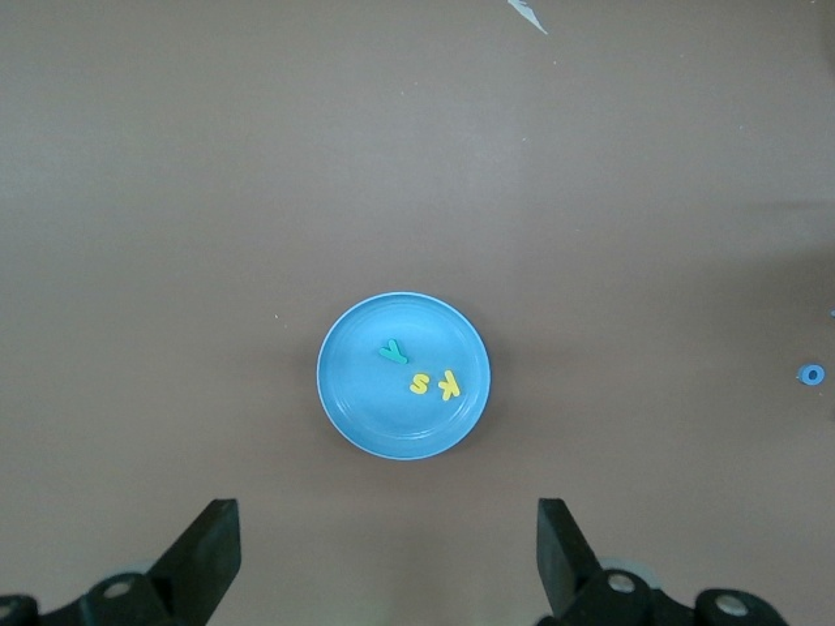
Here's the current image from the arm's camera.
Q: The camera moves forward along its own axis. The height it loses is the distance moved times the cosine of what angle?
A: ~9°.
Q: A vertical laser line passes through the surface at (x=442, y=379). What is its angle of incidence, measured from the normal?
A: ~7°.
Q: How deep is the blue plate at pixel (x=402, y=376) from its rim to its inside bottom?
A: ~2 centimeters.
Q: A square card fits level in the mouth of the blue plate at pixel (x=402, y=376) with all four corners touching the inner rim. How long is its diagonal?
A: ~19 centimeters.
